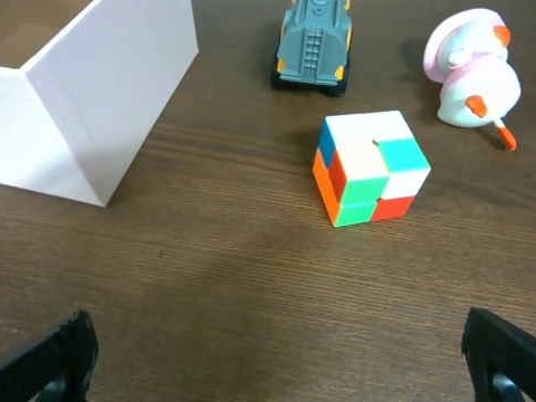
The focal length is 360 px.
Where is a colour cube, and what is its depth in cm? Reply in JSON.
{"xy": [371, 168], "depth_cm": 20.0}
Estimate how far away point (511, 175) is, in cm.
26.8
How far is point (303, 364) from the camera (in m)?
0.187
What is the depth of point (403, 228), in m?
0.238
